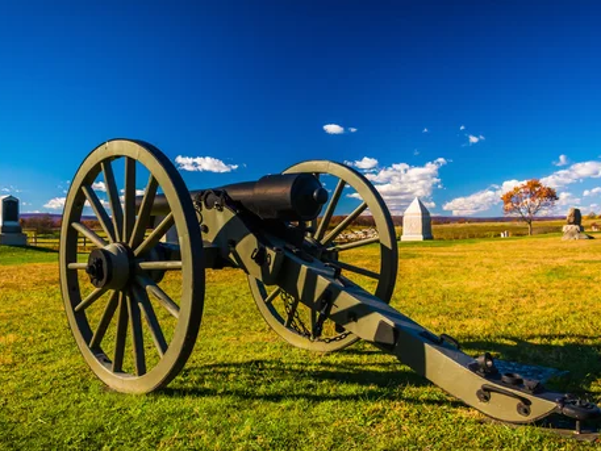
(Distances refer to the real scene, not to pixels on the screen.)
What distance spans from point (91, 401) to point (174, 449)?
115 cm

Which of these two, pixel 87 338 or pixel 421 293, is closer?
pixel 87 338

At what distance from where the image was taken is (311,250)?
15.5 ft

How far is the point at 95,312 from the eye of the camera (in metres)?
7.81

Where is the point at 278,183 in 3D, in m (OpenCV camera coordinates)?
(-0.18, -0.34, 3.82)

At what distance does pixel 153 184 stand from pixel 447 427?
269cm

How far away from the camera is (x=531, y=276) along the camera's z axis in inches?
444

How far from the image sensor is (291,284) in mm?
3628

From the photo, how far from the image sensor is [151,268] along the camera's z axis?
3593 millimetres

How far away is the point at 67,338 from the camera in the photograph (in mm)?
6008

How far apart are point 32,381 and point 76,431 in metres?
1.46

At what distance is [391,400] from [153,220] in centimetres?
277

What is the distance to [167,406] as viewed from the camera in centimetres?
358

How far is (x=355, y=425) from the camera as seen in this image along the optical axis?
3.27 m

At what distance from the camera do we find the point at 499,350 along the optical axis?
5183mm

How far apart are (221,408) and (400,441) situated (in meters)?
1.36

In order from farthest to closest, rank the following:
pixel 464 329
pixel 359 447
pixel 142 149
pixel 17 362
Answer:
pixel 464 329 > pixel 17 362 > pixel 142 149 > pixel 359 447

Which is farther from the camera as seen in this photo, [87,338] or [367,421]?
[87,338]

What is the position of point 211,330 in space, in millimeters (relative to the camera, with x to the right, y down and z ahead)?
(-1195, 1405, 6345)

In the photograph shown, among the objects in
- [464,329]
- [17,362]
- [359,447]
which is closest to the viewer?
[359,447]

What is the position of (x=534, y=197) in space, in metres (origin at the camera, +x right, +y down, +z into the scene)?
(26.53, -3.14, 53.44)

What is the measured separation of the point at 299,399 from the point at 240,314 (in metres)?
3.68

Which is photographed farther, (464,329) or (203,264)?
(464,329)
